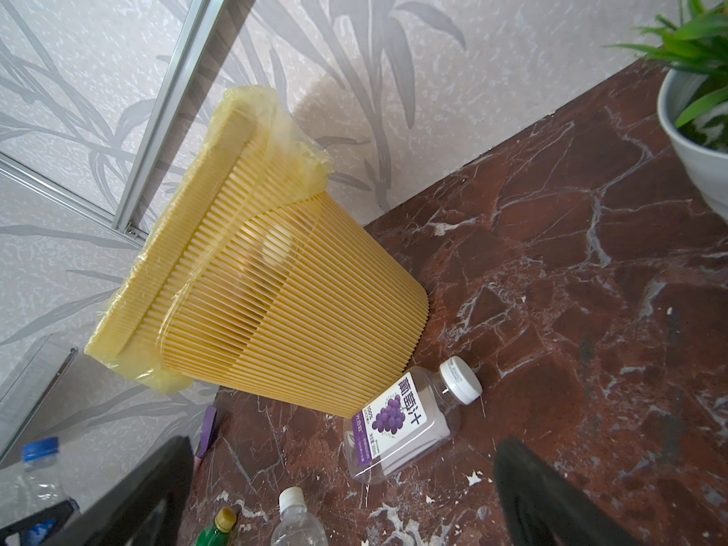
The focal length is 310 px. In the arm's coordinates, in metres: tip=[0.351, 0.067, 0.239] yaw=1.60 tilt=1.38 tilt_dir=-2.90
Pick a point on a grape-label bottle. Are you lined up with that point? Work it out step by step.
Grape-label bottle: at (409, 419)
Where the gripper would land if it went straight down: (587, 540)
Gap right in the image ≈ -0.096 m
Gap up in the image ≈ 0.094 m
Image right, in the arm's axes = (cos(yaw), sin(yaw)) = (cos(1.60), sin(1.60)) = (-0.029, 1.000)
Image up, in the arm's axes = (-sin(yaw), cos(yaw)) = (-1.000, -0.029)
Move = gap right * image right + gap up * image up = -0.096 * (-0.029, 1.000) + 0.094 * (-1.000, -0.029) = (-0.091, -0.099) m
Target = tip + move = (0.351, 0.067) + (-0.091, -0.099) = (0.260, -0.032) m
Length of the move = sqrt((-0.091)^2 + (-0.099)^2) = 0.134 m
Lined up (within 0.02 m)? 0.134 >= 0.02, so no
